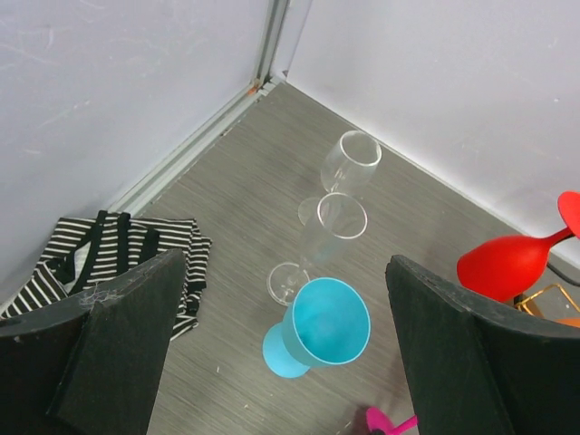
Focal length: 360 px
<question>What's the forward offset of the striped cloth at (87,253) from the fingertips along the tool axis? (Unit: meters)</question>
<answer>Approx. 0.177 m.</answer>
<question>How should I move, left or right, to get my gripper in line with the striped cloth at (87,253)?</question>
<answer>Left.</answer>
